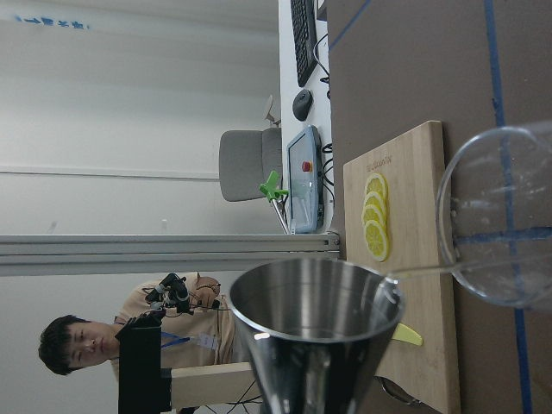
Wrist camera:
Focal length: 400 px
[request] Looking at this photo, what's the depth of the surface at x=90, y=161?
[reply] 249.8 cm
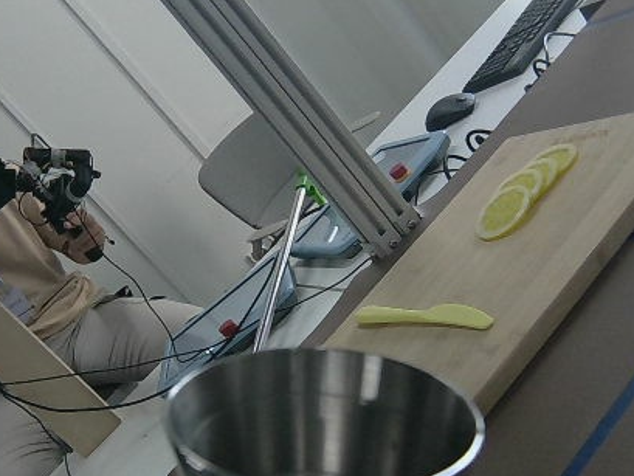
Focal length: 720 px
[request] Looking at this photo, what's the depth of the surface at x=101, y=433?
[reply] 126.4 cm
